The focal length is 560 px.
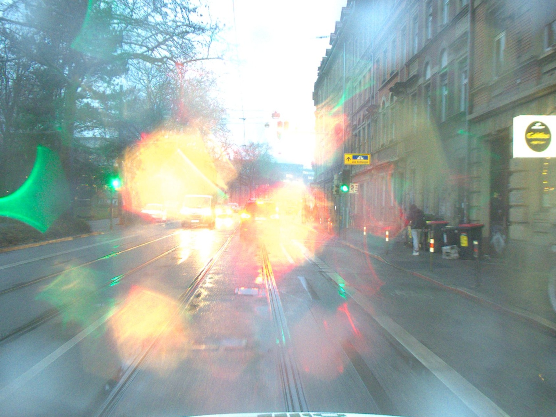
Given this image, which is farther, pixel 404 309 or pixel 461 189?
pixel 461 189

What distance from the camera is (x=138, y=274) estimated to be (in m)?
11.8

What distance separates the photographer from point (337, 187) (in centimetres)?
2889

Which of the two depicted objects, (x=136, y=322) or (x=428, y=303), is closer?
(x=136, y=322)

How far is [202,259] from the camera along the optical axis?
15874 mm

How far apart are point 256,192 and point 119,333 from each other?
59.5 ft

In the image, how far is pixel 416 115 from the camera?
91.8 ft

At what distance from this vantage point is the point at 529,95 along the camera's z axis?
47.2 ft

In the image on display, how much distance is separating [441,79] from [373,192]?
41.9ft

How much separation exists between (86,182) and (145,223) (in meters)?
14.9

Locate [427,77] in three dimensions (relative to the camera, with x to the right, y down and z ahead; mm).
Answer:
(6300, -5278, 23700)

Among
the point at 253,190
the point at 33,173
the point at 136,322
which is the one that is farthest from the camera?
the point at 33,173

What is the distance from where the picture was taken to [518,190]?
49.5ft

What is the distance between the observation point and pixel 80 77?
24.0 meters

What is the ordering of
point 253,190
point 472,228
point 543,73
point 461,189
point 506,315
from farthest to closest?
point 253,190 > point 461,189 > point 472,228 > point 543,73 > point 506,315

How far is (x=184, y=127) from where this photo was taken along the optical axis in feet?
168

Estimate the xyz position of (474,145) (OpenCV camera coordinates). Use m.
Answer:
(6.29, -1.91, 18.02)

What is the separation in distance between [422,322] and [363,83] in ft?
103

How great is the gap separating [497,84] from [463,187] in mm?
4122

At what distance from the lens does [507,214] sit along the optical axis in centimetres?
1647

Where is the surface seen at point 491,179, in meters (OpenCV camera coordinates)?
(6.71, -0.85, 17.68)

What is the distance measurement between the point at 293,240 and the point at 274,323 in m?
21.5

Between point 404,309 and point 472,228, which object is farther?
point 472,228
